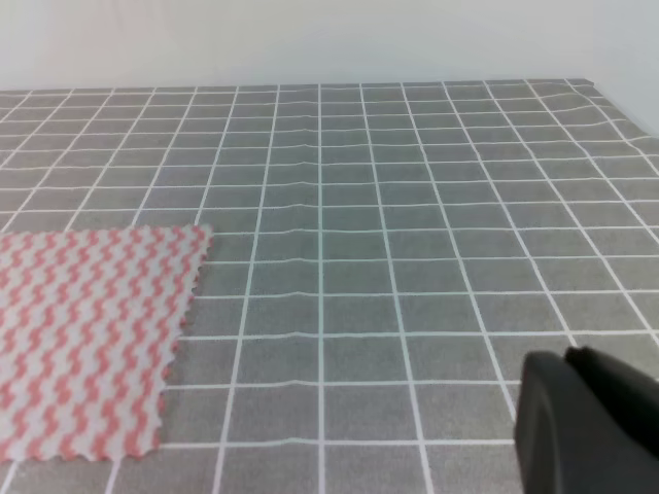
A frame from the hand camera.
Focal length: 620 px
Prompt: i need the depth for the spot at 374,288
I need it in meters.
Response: Close to 0.364 m.

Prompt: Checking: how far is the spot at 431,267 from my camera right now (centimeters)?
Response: The depth is 38.1 cm.

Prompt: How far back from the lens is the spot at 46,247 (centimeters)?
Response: 41.3 cm or so.

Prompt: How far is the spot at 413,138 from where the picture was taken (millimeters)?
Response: Roughly 553 mm.

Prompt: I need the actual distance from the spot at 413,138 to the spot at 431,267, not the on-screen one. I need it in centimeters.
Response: It's about 20.7 cm.

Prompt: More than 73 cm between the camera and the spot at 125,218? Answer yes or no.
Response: no

